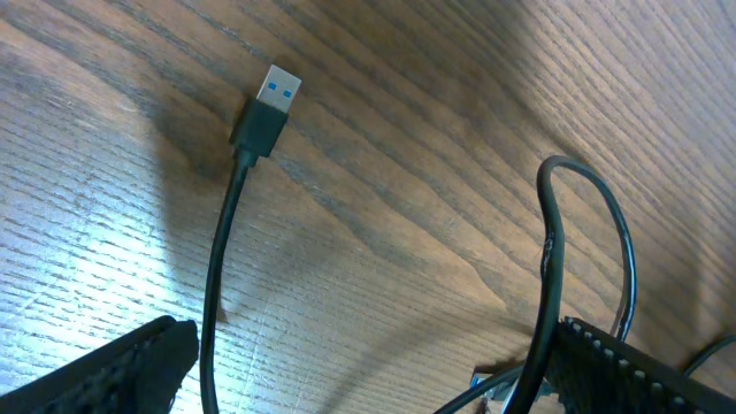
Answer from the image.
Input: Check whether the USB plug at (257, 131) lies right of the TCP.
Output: no
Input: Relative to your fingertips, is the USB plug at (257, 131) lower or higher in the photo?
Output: The USB plug at (257, 131) is higher in the photo.
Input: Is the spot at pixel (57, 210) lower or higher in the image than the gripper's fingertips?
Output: In the image, the spot at pixel (57, 210) appears higher than the gripper's fingertips.
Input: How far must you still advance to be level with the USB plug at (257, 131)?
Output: 0.055 meters ahead.
